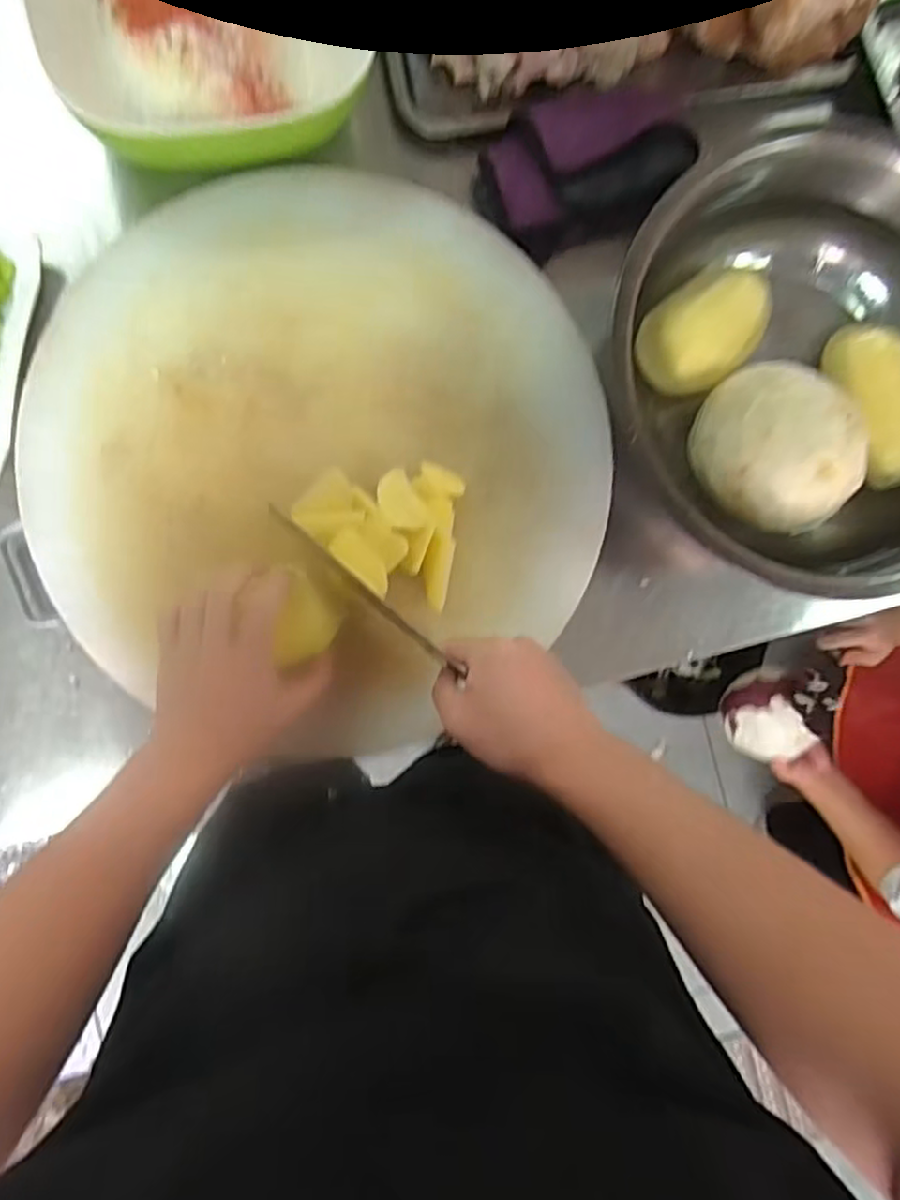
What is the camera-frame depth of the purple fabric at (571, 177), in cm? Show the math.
Edge pixels: (667, 95), (525, 253)
True size across the view ≈ 17.8 cm
Size in pixels = √((667 - 525)² + (253 - 95)²) = 212 px
Focal length ≈ 700 px
Distance = focal length × true size / size in pixels = 700 × 17.8 / 212 = 58.8 cm
